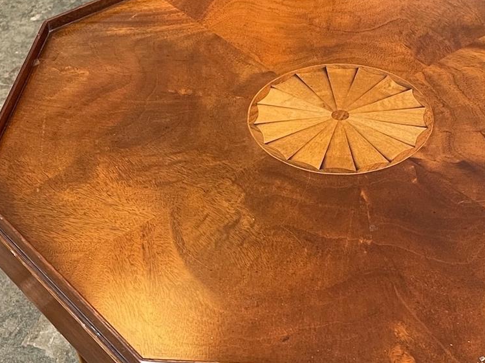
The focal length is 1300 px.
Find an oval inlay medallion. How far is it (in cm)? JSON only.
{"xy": [339, 118], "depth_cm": 132.4}
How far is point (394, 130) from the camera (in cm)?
130.3
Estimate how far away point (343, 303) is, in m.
1.14
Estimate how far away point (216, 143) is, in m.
1.28
